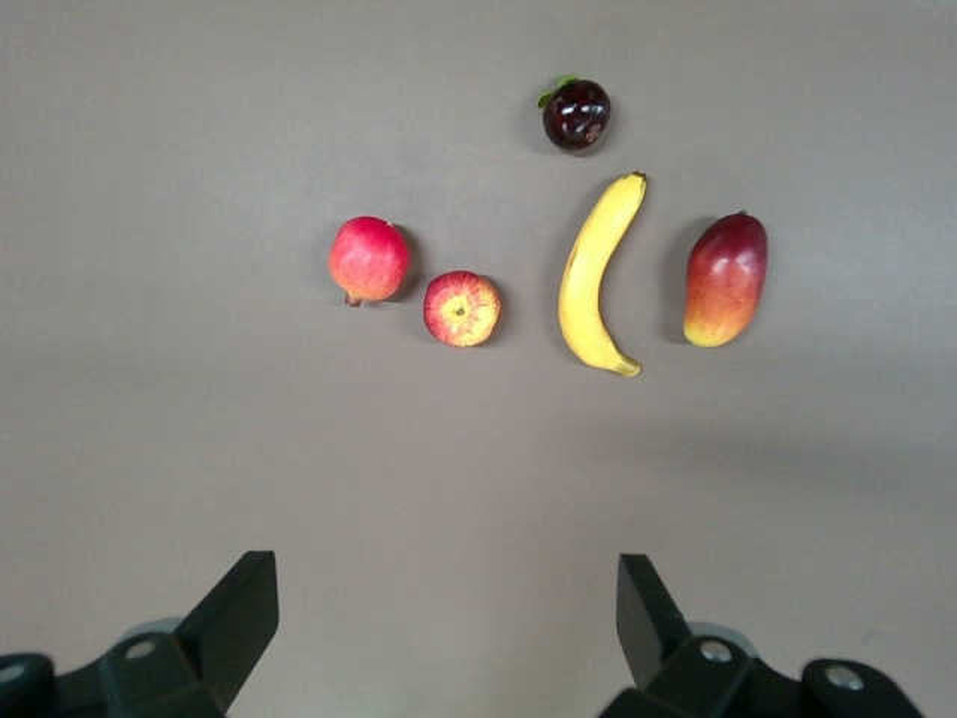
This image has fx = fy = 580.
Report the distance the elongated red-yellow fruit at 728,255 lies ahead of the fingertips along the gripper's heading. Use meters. The elongated red-yellow fruit at 728,255 is 0.348 meters ahead.
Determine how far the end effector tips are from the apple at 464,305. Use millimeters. It's 390 millimeters.
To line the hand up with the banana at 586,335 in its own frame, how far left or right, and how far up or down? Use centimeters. Go 10.8 centimeters right and 5.6 centimeters up.
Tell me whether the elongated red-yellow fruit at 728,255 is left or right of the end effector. I'm going with right.
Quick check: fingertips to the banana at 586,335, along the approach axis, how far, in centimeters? Around 39.4 centimeters forward.
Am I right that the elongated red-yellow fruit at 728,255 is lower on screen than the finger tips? No.
